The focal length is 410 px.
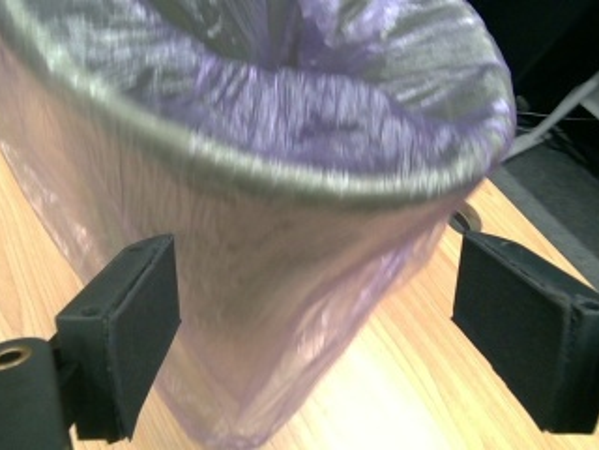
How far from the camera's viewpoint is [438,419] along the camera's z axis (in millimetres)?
305

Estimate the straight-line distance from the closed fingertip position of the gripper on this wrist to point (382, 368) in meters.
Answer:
0.232

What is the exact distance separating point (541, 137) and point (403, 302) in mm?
1798

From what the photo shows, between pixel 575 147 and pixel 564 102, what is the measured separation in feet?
1.021

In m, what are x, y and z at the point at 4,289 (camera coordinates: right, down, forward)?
(-0.188, 0.041, 0.249)

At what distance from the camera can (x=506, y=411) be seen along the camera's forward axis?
32.8 cm

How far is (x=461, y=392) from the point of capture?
12.72 inches

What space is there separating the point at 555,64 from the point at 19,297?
6.291 ft

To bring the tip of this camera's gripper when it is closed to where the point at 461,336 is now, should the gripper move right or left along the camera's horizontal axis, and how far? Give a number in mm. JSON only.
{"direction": "right", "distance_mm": 134}

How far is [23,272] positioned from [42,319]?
3.6 centimetres

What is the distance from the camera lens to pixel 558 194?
1695 millimetres

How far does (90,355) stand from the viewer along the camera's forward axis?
63mm

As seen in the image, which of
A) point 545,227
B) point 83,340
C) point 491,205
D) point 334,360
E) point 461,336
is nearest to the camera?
point 83,340

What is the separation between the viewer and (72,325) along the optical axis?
0.061m

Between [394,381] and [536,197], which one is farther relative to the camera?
[536,197]

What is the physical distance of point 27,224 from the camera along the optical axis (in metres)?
0.276

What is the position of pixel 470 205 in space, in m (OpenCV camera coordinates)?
(0.187, -0.021, 0.453)

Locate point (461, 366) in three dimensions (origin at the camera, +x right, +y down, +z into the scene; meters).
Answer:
(0.131, 0.115, 0.336)

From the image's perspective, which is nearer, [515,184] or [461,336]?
[461,336]

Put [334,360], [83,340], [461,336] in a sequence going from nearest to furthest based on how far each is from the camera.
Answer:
1. [83,340]
2. [334,360]
3. [461,336]

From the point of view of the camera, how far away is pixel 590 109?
1.645 meters

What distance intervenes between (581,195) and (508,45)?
27.24 inches

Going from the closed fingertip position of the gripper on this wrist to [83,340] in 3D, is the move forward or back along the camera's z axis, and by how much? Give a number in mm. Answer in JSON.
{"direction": "back", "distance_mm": 51}

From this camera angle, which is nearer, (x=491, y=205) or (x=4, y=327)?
(x=4, y=327)

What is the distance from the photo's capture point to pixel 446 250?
40.3cm

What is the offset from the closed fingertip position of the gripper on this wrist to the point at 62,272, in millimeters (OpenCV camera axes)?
(-164, 26, 154)

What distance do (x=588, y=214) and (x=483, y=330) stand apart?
1.957 meters
